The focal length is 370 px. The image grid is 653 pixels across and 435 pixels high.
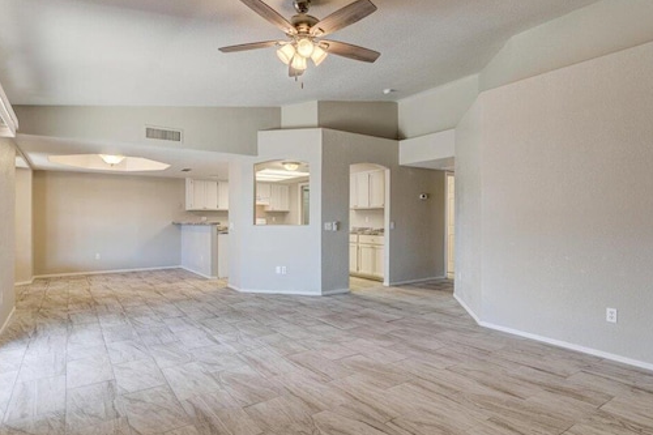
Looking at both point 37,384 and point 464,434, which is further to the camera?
point 37,384

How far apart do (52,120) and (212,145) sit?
2084 millimetres

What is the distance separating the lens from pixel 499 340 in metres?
3.69

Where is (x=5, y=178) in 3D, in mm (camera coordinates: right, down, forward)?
(-3654, -445, 4000)

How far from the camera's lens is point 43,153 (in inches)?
223

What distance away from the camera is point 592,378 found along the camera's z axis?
2.85 m

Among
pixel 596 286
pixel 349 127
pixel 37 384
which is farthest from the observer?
pixel 349 127

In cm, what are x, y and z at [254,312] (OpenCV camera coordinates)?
(-94, 123, 464)

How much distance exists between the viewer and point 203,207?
8.96 meters

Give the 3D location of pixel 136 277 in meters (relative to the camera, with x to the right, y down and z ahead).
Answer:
(-3.95, 1.25, 7.39)

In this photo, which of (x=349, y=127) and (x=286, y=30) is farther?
(x=349, y=127)

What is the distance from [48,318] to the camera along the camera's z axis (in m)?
4.35

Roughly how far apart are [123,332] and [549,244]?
175 inches

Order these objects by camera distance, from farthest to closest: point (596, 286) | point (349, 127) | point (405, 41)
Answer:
point (349, 127) → point (405, 41) → point (596, 286)

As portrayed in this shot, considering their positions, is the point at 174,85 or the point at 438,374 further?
the point at 174,85

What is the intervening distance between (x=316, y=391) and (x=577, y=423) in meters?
1.58

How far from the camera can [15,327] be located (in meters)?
3.95

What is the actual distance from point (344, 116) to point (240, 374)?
453 cm

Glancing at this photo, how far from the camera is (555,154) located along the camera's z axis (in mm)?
3576

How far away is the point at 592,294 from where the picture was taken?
335 cm

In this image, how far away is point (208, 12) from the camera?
3.04 m

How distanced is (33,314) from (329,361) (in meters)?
4.04

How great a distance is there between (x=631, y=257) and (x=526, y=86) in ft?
6.02
